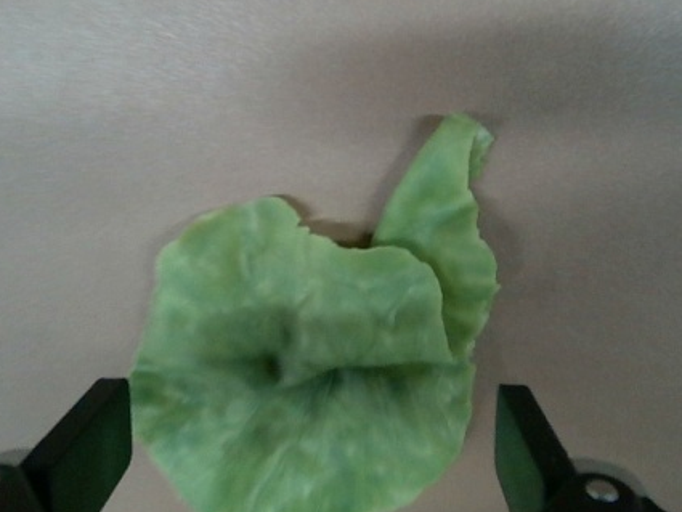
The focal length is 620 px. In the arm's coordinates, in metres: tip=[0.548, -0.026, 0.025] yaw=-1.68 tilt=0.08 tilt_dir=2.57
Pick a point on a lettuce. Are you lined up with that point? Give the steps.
Lettuce: pixel (318, 382)
Where the gripper would land: (321, 374)
Gap right in the image ≈ -0.002 m
Gap up in the image ≈ -0.006 m
Image right, in the arm's axes = (cos(yaw), sin(yaw)) = (cos(-1.68), sin(-1.68)) = (-0.109, -0.994)
Image up, in the arm's axes = (-sin(yaw), cos(yaw)) = (0.994, -0.109)
Move = gap right × image right + gap up × image up = -0.002 × (-0.109, -0.994) + (-0.006) × (0.994, -0.109) = (-0.006, 0.003) m
Goal = tip + move = (0.548, -0.026) + (-0.006, 0.003) = (0.542, -0.023) m
Length of the move = √((-0.006)² + 0.003²) = 0.007 m
Lined up (within 0.02 m)? 0.007 < 0.02, so yes
